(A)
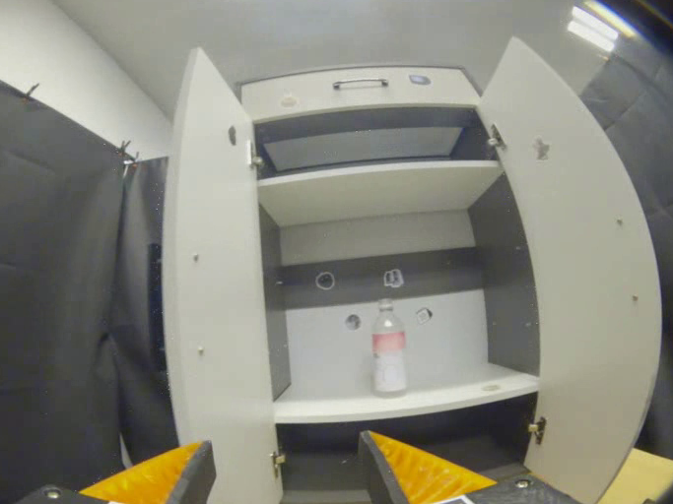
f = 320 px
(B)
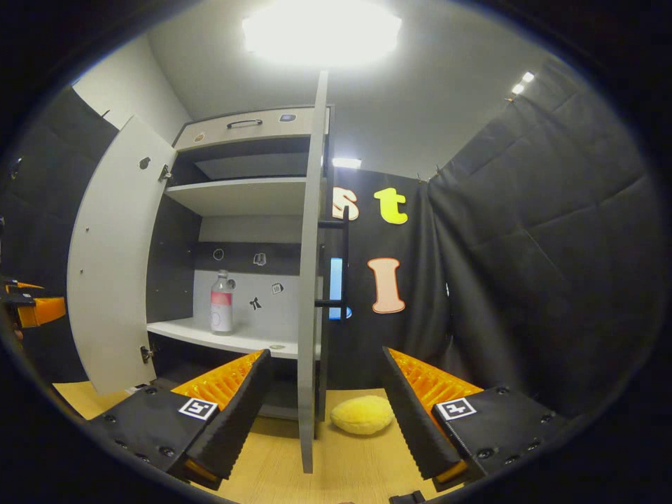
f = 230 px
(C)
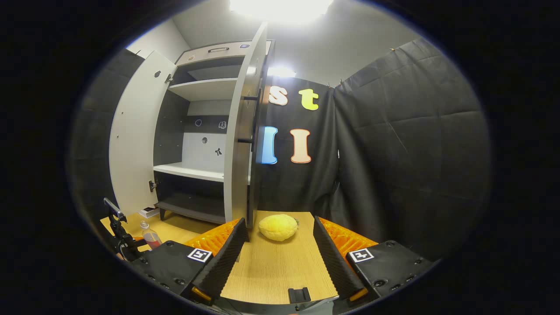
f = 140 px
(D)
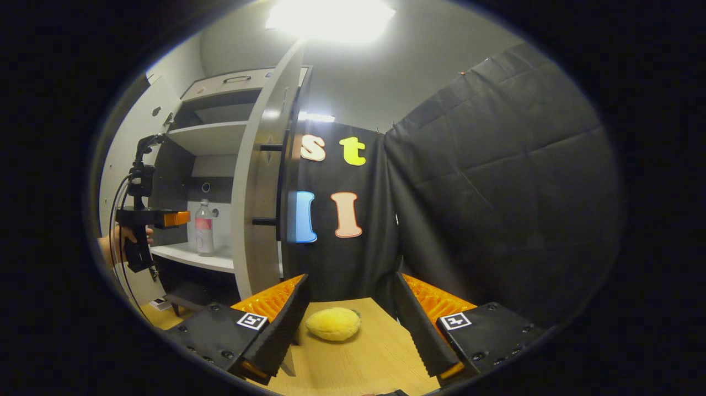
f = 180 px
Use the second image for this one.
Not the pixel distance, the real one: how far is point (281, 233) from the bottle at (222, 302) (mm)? 371 mm
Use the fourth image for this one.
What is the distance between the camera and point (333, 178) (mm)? 1065 mm
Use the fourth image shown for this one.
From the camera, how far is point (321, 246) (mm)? 957 mm
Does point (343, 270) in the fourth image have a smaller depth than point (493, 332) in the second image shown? nope
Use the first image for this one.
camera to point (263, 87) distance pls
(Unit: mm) 635 mm
